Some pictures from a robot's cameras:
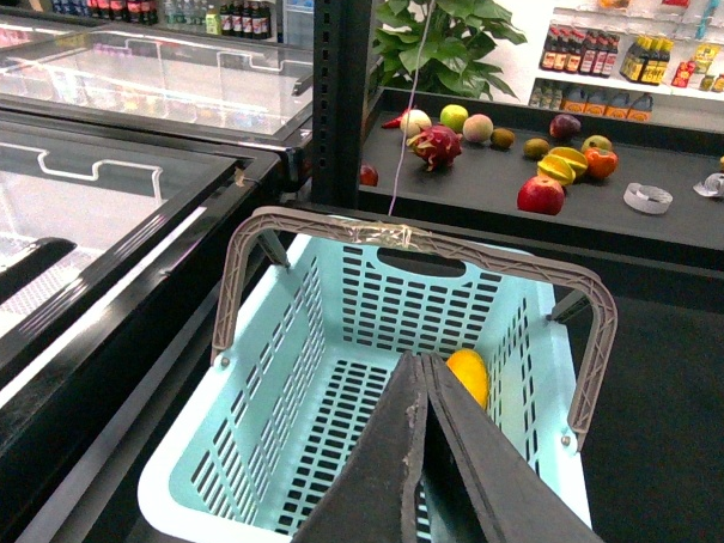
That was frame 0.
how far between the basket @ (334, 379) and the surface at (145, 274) About 0.268 m.
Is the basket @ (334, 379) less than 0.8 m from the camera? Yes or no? Yes.
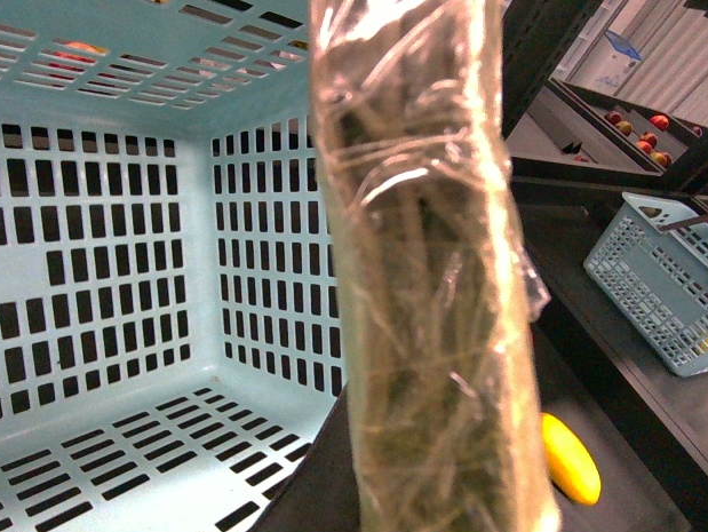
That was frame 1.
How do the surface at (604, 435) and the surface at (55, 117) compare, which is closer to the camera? The surface at (55, 117).
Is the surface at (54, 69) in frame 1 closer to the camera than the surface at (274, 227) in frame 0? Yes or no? Yes.
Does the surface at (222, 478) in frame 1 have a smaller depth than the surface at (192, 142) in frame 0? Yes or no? Yes.
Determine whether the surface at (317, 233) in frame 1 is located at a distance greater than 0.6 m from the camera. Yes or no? No.
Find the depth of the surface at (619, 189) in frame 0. About 1.229 m.
